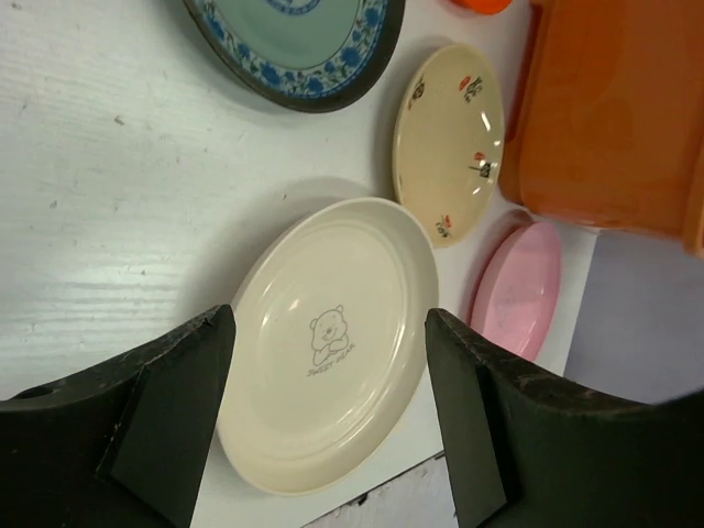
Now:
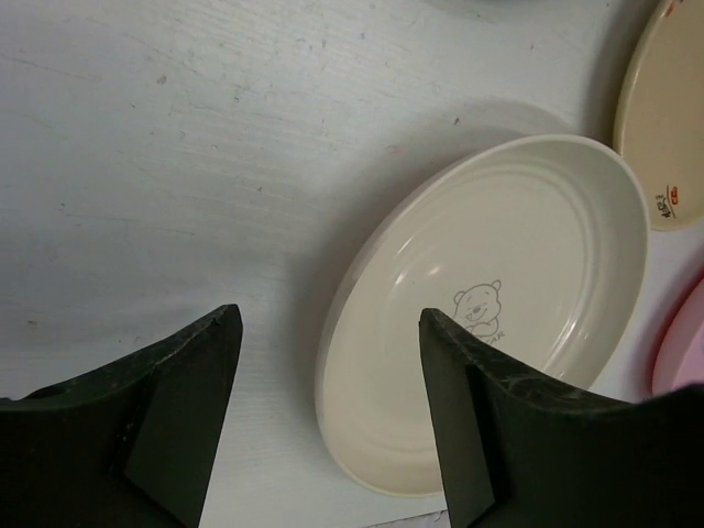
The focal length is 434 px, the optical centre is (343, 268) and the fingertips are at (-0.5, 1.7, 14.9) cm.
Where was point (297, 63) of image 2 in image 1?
[159, 176]
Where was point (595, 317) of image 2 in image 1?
[416, 318]
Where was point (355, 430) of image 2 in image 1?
[252, 449]
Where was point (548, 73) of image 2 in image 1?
[342, 154]
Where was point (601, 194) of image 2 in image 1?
[396, 231]
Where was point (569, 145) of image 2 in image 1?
[365, 203]
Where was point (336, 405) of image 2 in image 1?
[233, 430]
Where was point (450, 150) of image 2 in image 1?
[285, 218]
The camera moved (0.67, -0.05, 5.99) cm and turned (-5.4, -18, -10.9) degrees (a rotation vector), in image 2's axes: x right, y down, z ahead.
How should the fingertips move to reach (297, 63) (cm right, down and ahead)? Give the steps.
Same point in image 1: (159, 176)
Lens distortion: small
Corrected for the turn = (159, 176) rotated by (5.4, 18, 10.9) degrees = (325, 121)
Disparity in y = 121 - 63 = 58 px
Pixels from centre = 121 - 268 = -147 px
Depth = (focal length · move down - pixels from centre · move ahead) / disparity = (434 · (-0.05) - (-147) · 5.99) / 58 = (-21.7 - (-880.53)) / 58 = 858.83 / 58 = 14.8 cm
Right of the camera = (x - centre x) · depth / focal length = (297 - 343) · 14.8 / 434 = -1.6 cm
Down from the camera = (y - centre y) · depth / focal length = (63 - 268) · 14.8 / 434 = -7.0 cm
Offset = (right, down, depth) - fingertips = (-1.6, -7.0, 14.8) - (-0.5, 1.7, 14.9) = (-1.1, -8.7, -0.1) cm
Between the fingers? no
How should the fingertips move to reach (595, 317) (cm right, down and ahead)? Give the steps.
Same point in image 1: (416, 318)
Lens distortion: small, but there's too little parallax to triangulate reliably
Estimated depth ≈ 26.5 cm
Right of the camera ≈ 15.6 cm
Down from the camera ≈ 3.0 cm
Offset = (right, down, depth) - fingertips = (15.6, 3.0, 26.5) - (-0.5, 1.7, 14.9) = (16.1, 1.3, 11.6) cm
Between the fingers? no
